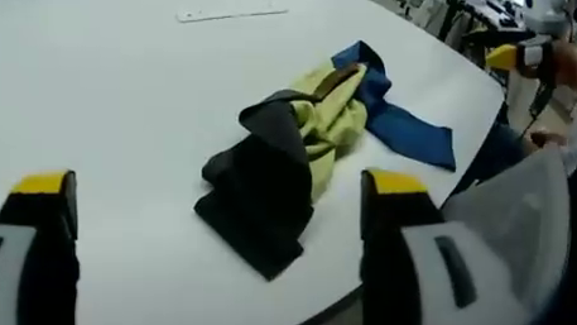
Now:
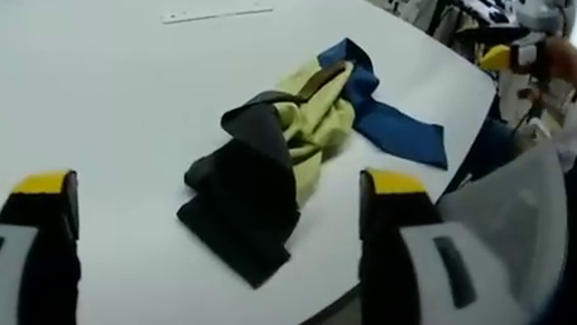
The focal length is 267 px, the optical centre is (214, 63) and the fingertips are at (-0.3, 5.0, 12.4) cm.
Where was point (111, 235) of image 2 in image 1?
[125, 229]
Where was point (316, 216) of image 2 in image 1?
[327, 213]
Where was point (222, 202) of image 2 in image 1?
[239, 197]
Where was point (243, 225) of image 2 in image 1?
[258, 219]
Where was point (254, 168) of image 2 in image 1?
[271, 164]
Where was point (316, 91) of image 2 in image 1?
[330, 91]
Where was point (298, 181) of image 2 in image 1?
[314, 177]
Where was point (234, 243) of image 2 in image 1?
[249, 237]
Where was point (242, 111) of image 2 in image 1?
[259, 108]
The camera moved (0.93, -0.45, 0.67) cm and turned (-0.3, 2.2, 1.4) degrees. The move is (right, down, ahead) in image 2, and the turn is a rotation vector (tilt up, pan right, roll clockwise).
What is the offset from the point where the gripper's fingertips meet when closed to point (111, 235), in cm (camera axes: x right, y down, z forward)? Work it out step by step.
In image 1: (125, 229)
Lens distortion: too large to triangulate
Depth: about 19.5 cm
Right of the camera: about -9.5 cm
Down from the camera: about 15.9 cm
From the fingertips = (right, down, depth) - fingertips = (-9.5, 15.9, 19.5) - (-0.3, 5.0, 12.4) = (-9.2, 10.9, 7.1) cm
If I closed now, would that point be between the fingertips? no
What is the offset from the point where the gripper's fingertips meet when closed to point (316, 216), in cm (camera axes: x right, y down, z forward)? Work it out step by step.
In image 1: (327, 213)
Lens distortion: large, but it has little effect on this depth
With the camera's turn undone = (327, 213) rotated by (0.3, -2.2, -1.4) degrees = (318, 206)
Shift in y = 206 - 216 = -10 px
Pixels from centre = 206 - 63 = 143 px
Depth = (focal length * move down - pixels from centre * move ahead) / shift = (267 * (-0.45) - 143 * 0.67) / (-10) = (-120.15 - 95.81) / (-10) = -215.96 / (-10) = 21.6 cm
Right of the camera: about 9.9 cm
Down from the camera: about 15.0 cm
From the fingertips = (right, down, depth) - fingertips = (9.9, 15.0, 21.6) - (-0.3, 5.0, 12.4) = (10.2, 10.0, 9.2) cm
If I closed now, would that point be between the fingertips? no
